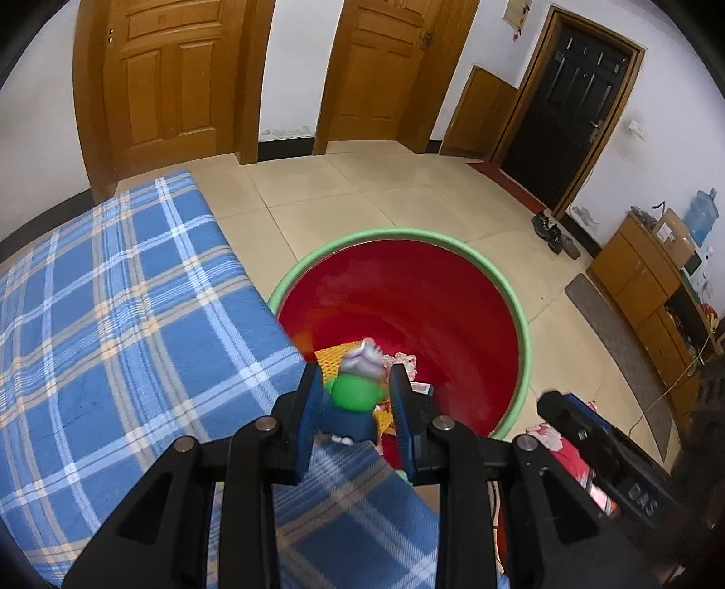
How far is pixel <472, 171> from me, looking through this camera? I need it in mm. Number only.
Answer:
2068
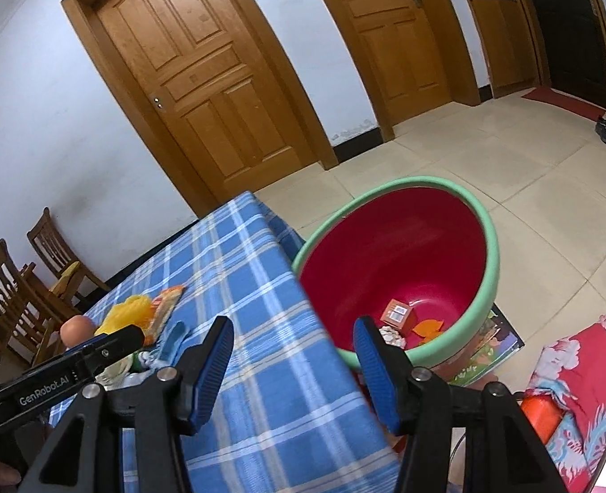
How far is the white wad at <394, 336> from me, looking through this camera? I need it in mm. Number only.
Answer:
434
